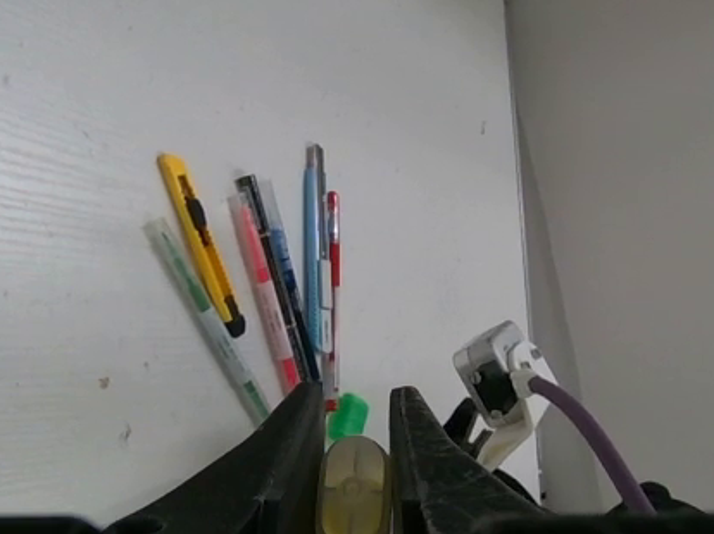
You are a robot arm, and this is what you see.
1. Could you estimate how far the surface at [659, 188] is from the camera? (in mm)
~817 millimeters
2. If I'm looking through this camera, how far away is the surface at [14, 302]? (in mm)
~281 millimeters
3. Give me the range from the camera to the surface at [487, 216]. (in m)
~0.724 meters
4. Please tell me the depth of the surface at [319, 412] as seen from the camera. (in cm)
~12.7 centimeters
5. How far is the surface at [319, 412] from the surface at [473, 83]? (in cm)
~66.0 centimeters
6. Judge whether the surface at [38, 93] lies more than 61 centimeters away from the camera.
no
